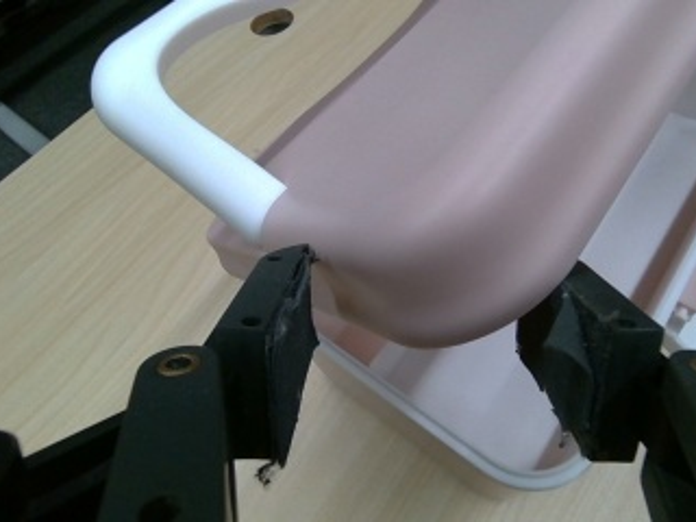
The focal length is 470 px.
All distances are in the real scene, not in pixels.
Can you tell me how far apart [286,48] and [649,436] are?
507 mm

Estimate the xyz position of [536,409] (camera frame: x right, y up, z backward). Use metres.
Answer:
(0.074, -0.058, -0.180)

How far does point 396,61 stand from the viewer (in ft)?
0.58

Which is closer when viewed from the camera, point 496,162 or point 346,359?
point 496,162

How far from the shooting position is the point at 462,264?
0.08m

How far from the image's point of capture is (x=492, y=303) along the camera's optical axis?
0.280ft

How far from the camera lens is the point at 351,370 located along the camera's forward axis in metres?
0.18

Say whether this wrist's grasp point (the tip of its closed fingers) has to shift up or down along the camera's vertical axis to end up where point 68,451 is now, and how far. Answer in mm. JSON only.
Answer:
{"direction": "down", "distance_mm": 18}

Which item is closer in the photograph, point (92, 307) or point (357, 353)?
point (357, 353)

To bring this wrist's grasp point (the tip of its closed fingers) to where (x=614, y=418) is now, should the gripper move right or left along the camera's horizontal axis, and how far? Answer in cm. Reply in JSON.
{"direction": "right", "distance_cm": 2.6}

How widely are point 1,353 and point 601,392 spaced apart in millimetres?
425

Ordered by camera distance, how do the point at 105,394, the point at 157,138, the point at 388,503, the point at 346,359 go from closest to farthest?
the point at 157,138
the point at 346,359
the point at 388,503
the point at 105,394

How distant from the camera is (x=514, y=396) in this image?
184 millimetres

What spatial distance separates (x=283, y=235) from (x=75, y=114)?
1774mm

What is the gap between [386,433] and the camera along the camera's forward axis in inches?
11.29

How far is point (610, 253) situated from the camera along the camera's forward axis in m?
0.21

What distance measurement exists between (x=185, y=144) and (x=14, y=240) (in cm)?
38.4

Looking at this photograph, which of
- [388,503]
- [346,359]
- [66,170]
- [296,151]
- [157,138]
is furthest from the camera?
[66,170]

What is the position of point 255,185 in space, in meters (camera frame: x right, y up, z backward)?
(-0.023, 0.019, -0.123)

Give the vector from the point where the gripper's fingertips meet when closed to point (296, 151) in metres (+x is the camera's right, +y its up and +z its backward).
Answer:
(-0.034, 0.044, -0.046)

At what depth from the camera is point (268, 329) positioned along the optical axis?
74 millimetres

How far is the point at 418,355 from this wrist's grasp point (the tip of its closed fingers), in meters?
0.09

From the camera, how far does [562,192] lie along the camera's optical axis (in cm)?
8.7

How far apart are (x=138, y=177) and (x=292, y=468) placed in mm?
297

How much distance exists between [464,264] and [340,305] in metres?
0.04

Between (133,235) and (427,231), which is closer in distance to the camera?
(427,231)

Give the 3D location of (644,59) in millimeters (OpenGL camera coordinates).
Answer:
(77, 52, -117)
